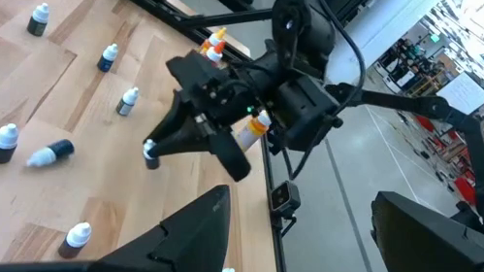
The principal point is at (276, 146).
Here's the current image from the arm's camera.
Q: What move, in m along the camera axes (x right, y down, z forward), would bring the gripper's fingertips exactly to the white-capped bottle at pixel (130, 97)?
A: (-0.213, -0.086, 0.326)
